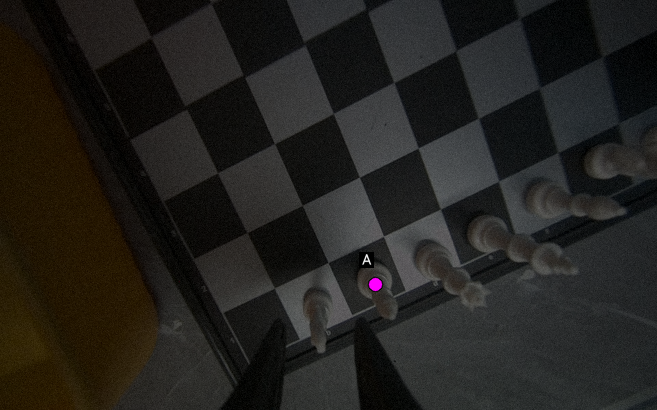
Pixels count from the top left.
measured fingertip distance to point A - 1.7 inches
